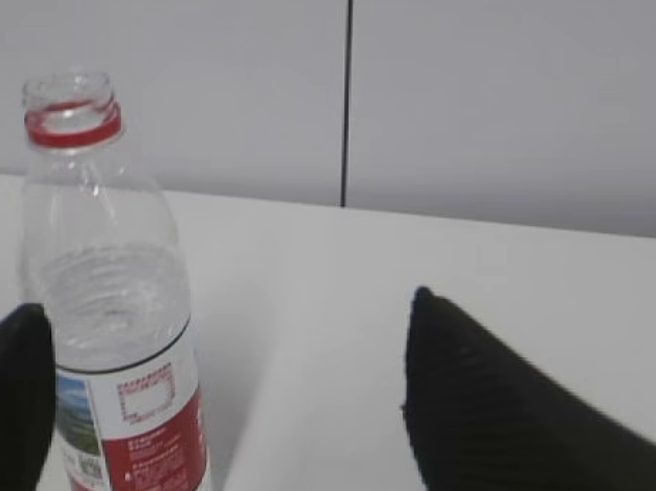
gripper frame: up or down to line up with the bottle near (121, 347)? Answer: down
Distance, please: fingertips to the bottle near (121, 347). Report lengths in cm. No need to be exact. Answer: 14 cm
